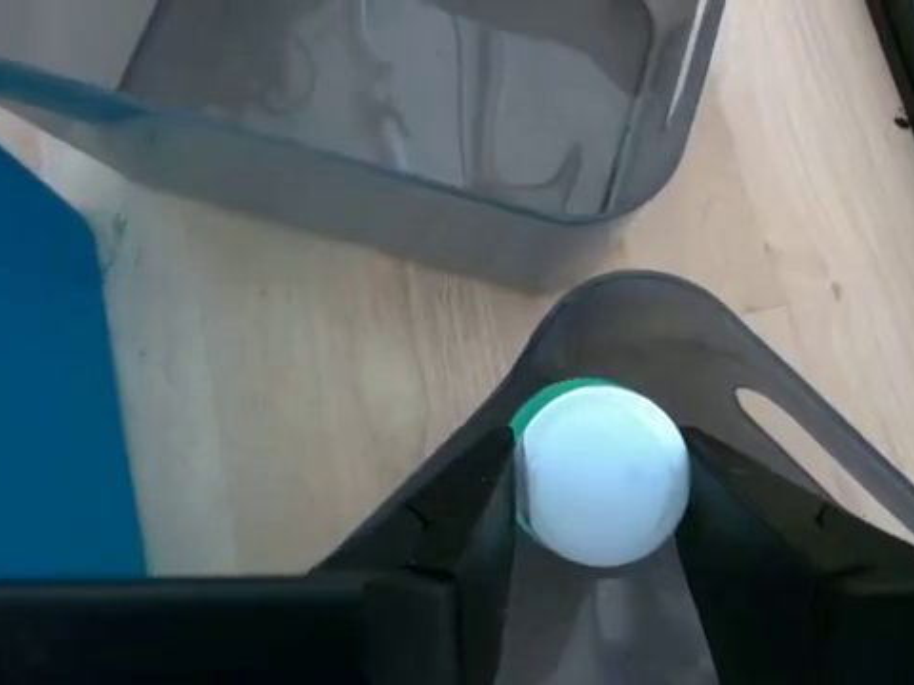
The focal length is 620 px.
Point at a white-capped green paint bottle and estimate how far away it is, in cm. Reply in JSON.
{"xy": [600, 453], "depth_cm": 9.0}
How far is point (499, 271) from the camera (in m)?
0.195
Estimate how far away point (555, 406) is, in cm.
9.3
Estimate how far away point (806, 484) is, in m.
0.190
